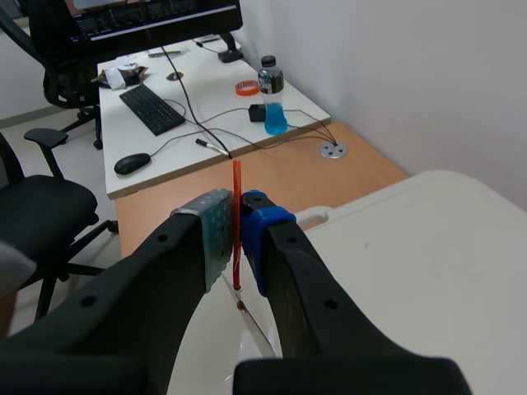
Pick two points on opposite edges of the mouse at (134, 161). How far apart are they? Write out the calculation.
Actual size ≈ 10.4 cm
Opposite edges: (115, 171), (148, 155)
Apparent size = √((148 - 115)² + (171 - 155)²) = 37 px
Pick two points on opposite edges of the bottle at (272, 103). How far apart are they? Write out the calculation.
Actual size ≈ 22.6 cm
Opposite edges: (269, 56), (275, 134)
Apparent size = √((275 - 269)² + (134 - 56)²) = 78 px
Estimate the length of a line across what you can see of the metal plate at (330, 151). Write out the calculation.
Actual size ≈ 7.5 cm
Opposite edges: (319, 150), (347, 150)
Apparent size = 347 - 319 = 28 px
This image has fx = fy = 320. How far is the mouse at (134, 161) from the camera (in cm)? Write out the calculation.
Distance = focal length · actual size / apparent size = 320 · 10.4 / 37 = 89.9 cm
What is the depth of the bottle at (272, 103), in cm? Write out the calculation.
Distance = focal length · actual size / apparent size = 320 · 22.6 / 78 = 92.7 cm
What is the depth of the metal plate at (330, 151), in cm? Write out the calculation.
Distance = focal length · actual size / apparent size = 320 · 7.5 / 28 = 85.7 cm
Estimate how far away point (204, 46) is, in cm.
161.2
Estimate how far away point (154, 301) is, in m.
0.078
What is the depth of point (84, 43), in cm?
109.1
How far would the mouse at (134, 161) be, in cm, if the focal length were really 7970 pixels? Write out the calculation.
Distance = focal length · actual size / apparent size = 7970 · 10.4 / 37 = 2240.2 cm
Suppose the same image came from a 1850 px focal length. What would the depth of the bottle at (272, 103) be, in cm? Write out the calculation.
Distance = focal length · actual size / apparent size = 1850 · 22.6 / 78 = 536.0 cm
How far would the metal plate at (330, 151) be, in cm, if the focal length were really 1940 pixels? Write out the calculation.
Distance = focal length · actual size / apparent size = 1940 · 7.5 / 28 = 519.6 cm
